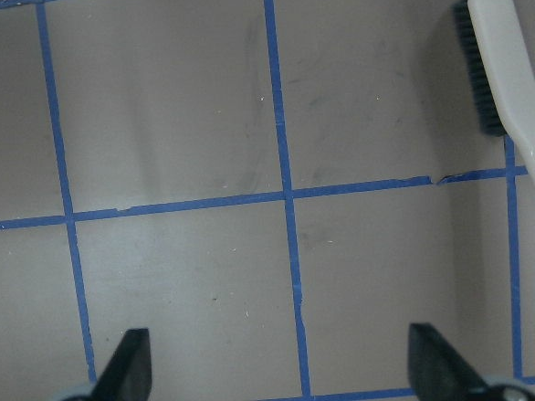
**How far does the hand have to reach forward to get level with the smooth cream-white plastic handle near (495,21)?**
252 millimetres

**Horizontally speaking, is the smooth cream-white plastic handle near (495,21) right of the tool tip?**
yes

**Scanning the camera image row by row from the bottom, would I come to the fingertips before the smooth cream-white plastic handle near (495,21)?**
yes

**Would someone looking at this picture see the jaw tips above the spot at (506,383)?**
yes

